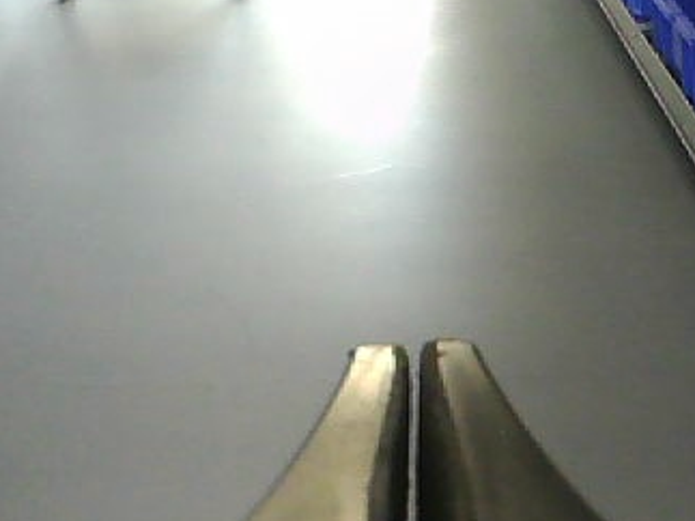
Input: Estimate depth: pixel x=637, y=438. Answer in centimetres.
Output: Approx. 144 centimetres
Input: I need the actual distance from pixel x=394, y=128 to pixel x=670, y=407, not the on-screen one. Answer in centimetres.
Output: Approx. 98 centimetres
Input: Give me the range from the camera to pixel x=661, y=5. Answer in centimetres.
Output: Approx. 180 centimetres
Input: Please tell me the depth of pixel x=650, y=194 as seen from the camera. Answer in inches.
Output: Approx. 77 inches
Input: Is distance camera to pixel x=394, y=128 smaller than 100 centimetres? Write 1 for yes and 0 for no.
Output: 0
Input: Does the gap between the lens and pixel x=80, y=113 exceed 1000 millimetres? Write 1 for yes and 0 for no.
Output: 1
